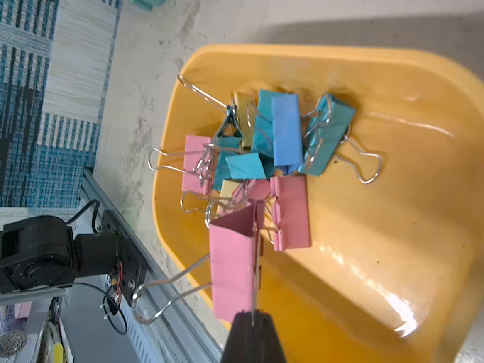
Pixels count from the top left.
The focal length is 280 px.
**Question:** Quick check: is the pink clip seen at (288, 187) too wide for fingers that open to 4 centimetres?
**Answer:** no

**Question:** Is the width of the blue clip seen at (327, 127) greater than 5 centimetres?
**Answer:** no

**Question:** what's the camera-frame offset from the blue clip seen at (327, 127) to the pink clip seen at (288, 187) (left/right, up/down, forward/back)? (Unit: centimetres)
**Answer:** left 2 centimetres, down 4 centimetres and forward 3 centimetres

